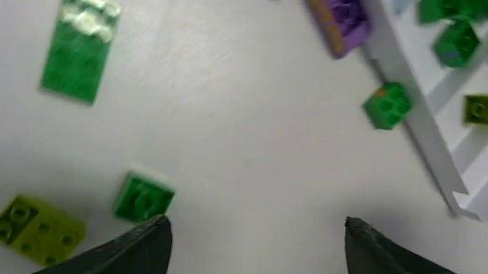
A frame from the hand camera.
Input: If the stray green brick at pixel column 389, row 105 slides right in the image, does the sideways gap between it and the yellow-green lego at pixel column 34, row 229 get smaller?
Output: no
Input: With +z pointing forward from the camera, does the stray green brick at pixel column 389, row 105 have the lesser z coordinate compared with the yellow-green lego at pixel column 34, row 229?
Output: no
Input: Is the white tray at pixel column 475, row 182 closer to the image's right edge than to its left edge?
Output: yes
Input: From the wrist camera's view, on which side of the gripper, right or left, could another object sit while sharing the yellow-green lego at pixel column 34, row 229's side?
Output: left
Input: After a horizontal flip of this photo, the stray green brick at pixel column 389, row 105 would be on which side of the gripper: right or left?
Output: left
